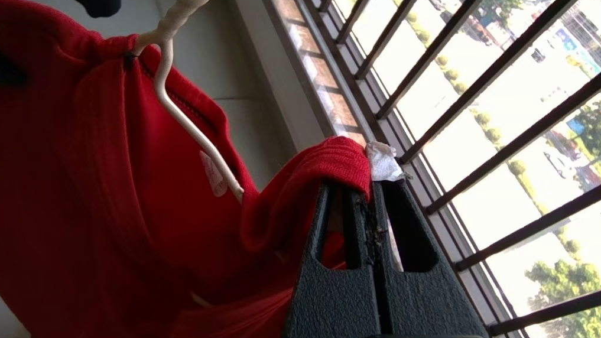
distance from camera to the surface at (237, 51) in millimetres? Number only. 1365
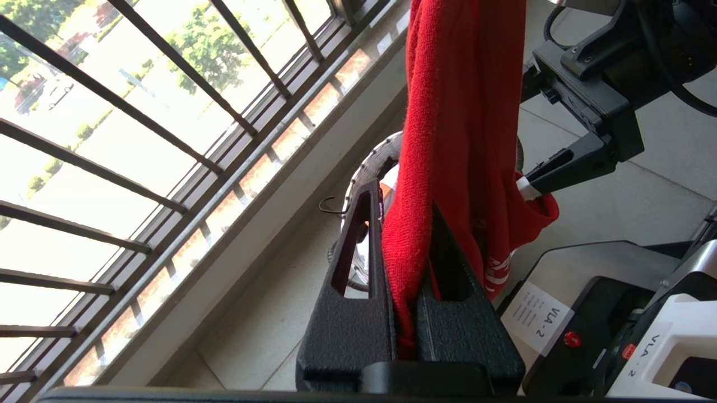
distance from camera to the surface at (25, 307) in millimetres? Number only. 770
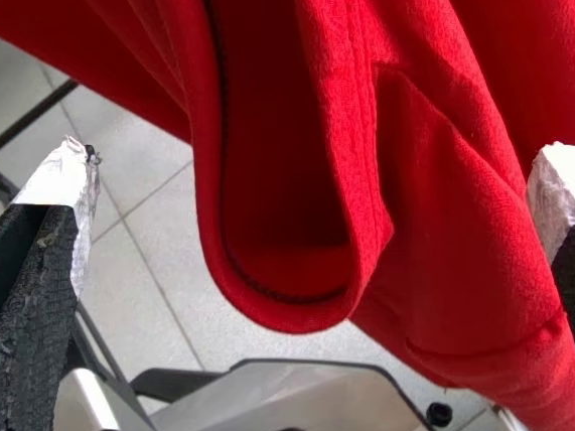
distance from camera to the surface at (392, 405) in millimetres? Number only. 593
